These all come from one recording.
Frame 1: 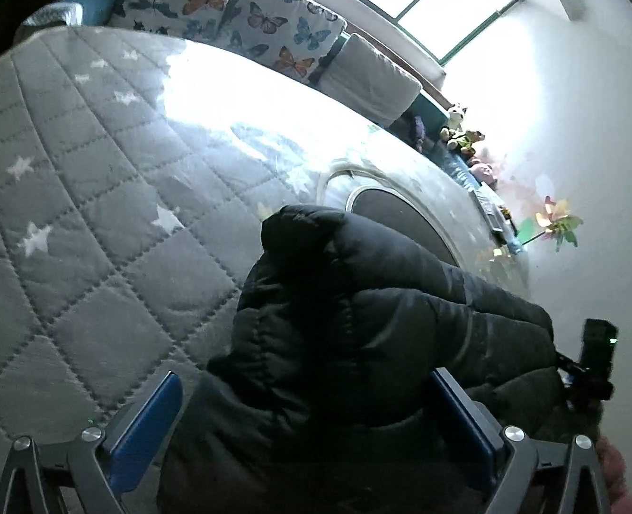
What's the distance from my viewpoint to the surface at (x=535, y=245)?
1691 millimetres.

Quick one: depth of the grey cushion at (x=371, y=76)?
1748 millimetres.

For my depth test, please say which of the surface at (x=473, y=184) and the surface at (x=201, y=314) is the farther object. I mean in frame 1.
The surface at (x=473, y=184).

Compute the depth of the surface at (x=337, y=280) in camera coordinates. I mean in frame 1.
144 millimetres.

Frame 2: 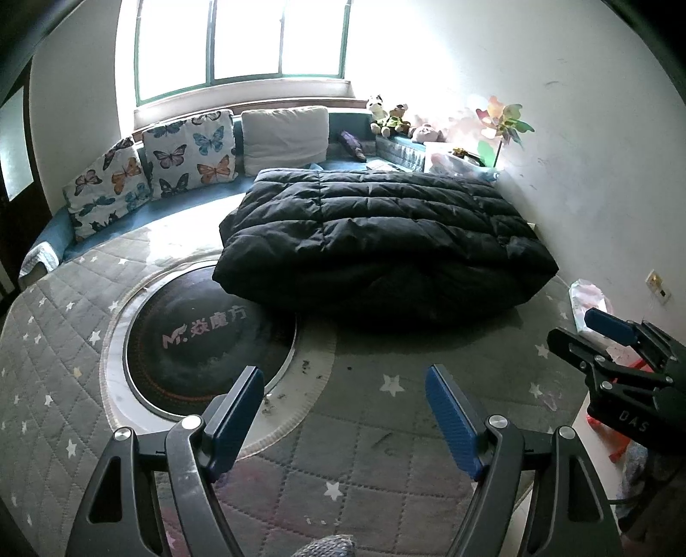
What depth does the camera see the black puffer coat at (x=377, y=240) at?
333 millimetres.

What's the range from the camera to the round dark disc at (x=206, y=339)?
335 millimetres.

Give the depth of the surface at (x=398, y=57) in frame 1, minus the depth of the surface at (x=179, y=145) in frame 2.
663 millimetres.

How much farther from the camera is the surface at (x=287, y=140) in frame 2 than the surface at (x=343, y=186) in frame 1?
1445 millimetres.

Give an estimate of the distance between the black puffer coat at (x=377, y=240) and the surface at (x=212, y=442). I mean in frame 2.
300 millimetres.

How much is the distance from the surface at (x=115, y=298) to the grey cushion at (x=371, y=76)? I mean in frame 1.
2122 millimetres.

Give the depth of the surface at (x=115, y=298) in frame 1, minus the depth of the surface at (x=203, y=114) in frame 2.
-1231 millimetres.

